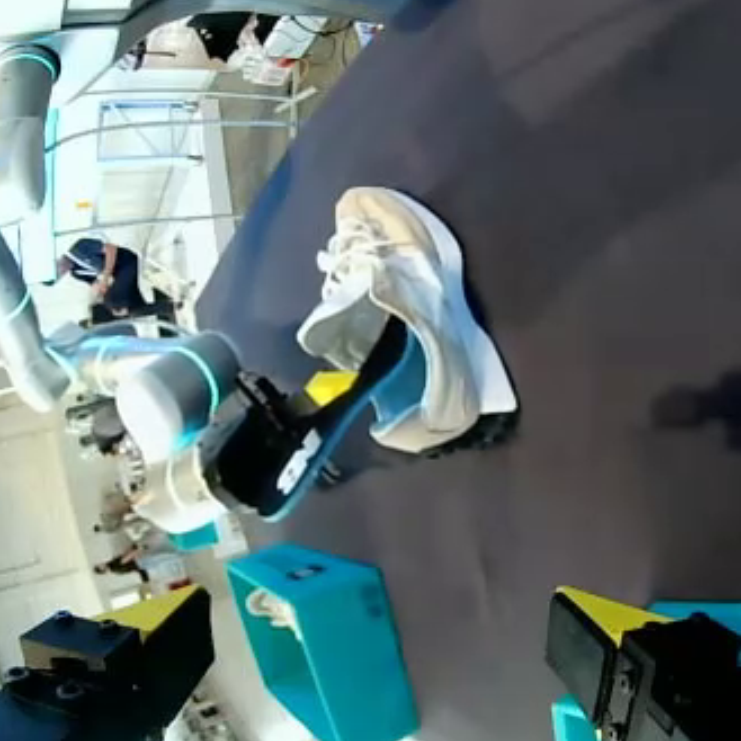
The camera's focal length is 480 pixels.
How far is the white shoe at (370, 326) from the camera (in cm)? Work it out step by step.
Physical size ≈ 14.9 cm
Opposite edges: (307, 351), (462, 292)
Size in the image = √((462 − 307)² + (351 − 292)²) = 166 px
Depth = focal length × physical size ÷ size in the image = 480 × 14.9 ÷ 166 = 43.1 cm
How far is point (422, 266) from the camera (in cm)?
39.6
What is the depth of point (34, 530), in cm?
561.8
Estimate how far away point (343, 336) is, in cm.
41.4
